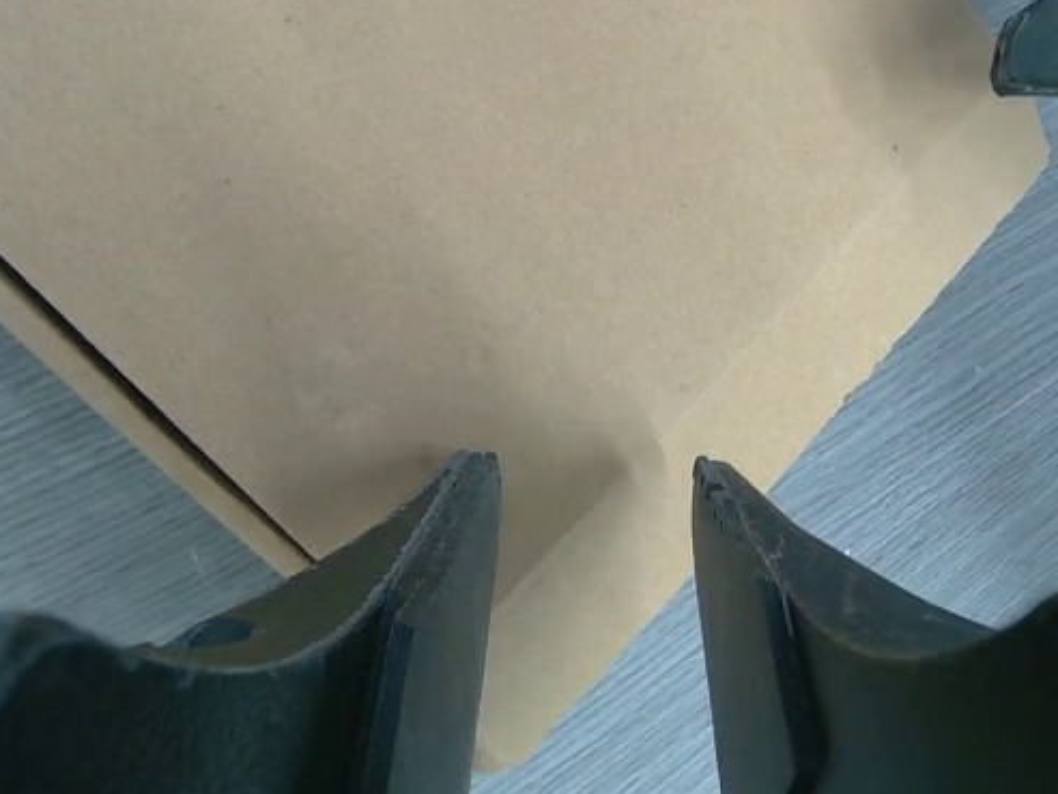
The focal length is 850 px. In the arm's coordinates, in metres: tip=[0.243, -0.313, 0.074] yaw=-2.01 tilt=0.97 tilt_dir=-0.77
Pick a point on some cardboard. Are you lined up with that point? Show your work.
Cardboard: at (368, 162)
Spot straight below the gripper: (566, 467)
Offset right in the picture ≈ -0.037 m
Offset up in the picture ≈ 0.055 m
Picture right, in the arm's axes = (cos(yaw), sin(yaw)) = (cos(-2.01), sin(-2.01)) = (-0.425, -0.905)
Picture up, in the arm's axes = (-sin(yaw), cos(yaw)) = (0.905, -0.425)
Move = offset right × picture right + offset up × picture up = -0.037 × (-0.425, -0.905) + 0.055 × (0.905, -0.425) = (0.066, 0.010) m
Target = tip + move = (0.243, -0.313) + (0.066, 0.010) = (0.309, -0.303) m
Length of the move = √(0.066² + 0.010²) = 0.067 m
Lined up (within 0.02 m)? 0.067 ≥ 0.02, so no
